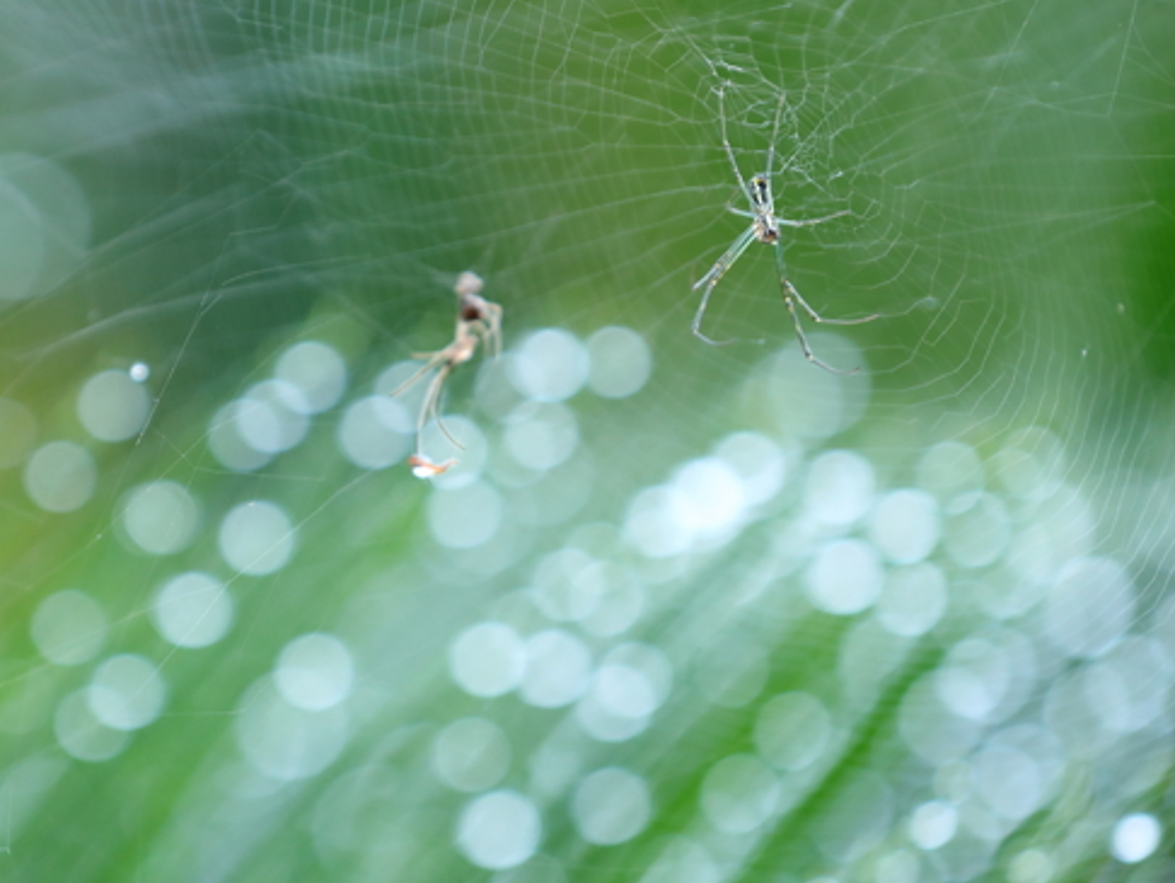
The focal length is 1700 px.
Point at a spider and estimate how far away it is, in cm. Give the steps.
Location: (765, 235)
Edge pixels: (724, 85), (811, 361)
Size in pixels = sqrt((811 - 724)^2 + (361 - 85)^2) = 289 px
True size ≈ 2.1 cm
Depth = focal length * true size / size in pixels = 1700 * 2.1 / 289 = 12.4 cm
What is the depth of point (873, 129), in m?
0.123
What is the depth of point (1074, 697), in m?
0.099
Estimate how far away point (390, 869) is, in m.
0.090
